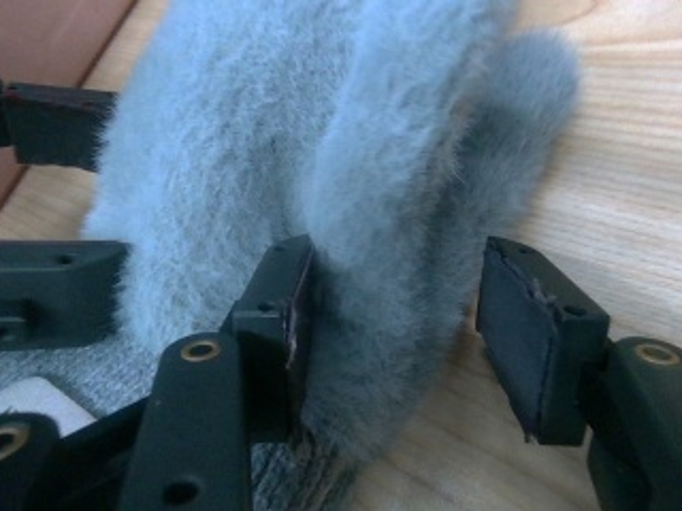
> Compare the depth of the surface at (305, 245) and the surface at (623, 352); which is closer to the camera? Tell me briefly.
The surface at (623, 352) is closest.
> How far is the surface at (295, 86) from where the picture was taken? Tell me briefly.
3.9 inches, roughly.
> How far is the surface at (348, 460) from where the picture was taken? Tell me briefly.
Roughly 3.8 inches.
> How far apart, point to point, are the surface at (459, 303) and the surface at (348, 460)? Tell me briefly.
Around 1.6 inches, point to point.
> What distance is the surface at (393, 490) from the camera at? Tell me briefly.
Its depth is about 4.5 inches.
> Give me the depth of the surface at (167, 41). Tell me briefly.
Looks like 4.5 inches.
